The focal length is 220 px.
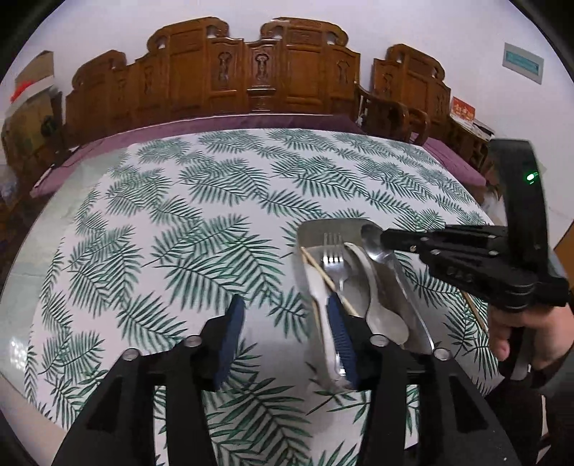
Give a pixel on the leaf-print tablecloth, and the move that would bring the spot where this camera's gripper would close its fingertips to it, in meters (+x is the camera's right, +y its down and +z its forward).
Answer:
(201, 201), offset (-0.157, -0.114, 0.251)

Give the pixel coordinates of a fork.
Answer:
[334,256]

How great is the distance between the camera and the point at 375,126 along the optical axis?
36.75 inches

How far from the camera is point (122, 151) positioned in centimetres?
54.3

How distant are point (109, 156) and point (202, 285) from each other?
0.657 m

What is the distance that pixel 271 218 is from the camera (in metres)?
0.362

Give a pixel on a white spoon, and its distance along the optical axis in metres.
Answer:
(373, 287), 0.265 metres

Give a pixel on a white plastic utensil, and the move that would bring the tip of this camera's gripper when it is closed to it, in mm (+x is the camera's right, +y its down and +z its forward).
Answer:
(316, 287), offset (35, 17, 127)

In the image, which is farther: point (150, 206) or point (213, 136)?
point (213, 136)

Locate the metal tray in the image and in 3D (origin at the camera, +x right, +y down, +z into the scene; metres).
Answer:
[312, 229], at (0.035, -0.019, 0.295)

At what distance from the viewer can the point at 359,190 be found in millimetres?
440

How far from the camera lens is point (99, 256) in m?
0.280

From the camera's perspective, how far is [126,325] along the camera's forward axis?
0.217 m

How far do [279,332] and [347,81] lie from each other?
1.417 m

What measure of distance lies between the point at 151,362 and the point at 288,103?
135.5cm

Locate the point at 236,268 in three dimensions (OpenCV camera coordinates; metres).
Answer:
(-0.068, 0.033, 0.294)

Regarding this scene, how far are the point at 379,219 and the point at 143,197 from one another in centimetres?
47.3

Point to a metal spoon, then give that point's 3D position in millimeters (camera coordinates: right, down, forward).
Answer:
[375,242], at (89, -2, 210)

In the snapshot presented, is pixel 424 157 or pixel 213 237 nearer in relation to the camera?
pixel 213 237

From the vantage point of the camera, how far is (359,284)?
11.09 inches

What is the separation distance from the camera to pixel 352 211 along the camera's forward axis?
0.391 metres

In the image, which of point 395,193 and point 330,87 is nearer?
point 395,193

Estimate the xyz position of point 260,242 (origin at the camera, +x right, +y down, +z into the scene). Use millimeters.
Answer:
(-38, -2, 327)
